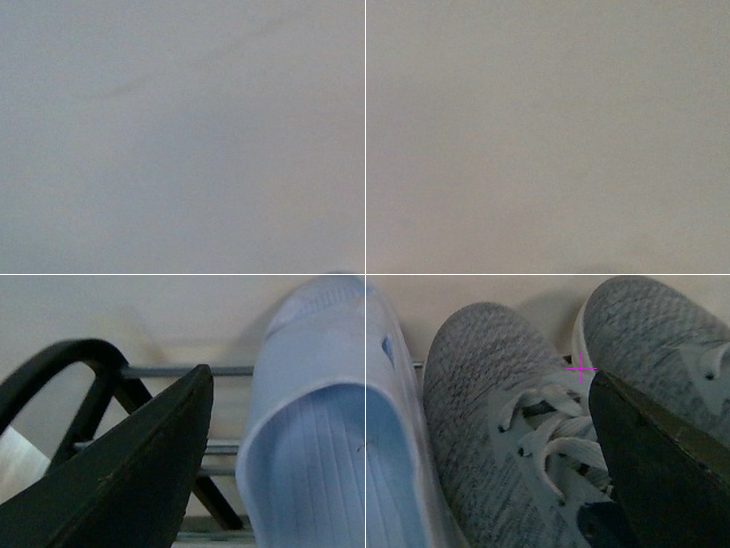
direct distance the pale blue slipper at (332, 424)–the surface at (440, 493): 6.9 cm.
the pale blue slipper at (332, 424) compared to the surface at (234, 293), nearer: The pale blue slipper at (332, 424).
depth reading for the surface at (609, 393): 9.3 cm.
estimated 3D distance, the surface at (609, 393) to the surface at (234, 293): 27.3 cm.
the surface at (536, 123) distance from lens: 24.2 cm.
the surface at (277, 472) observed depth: 23.5 cm.
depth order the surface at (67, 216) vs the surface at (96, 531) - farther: The surface at (67, 216).
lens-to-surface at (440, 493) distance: 21.2 cm.
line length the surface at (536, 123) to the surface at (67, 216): 28.6 cm.
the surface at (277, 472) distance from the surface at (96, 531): 18.6 cm.
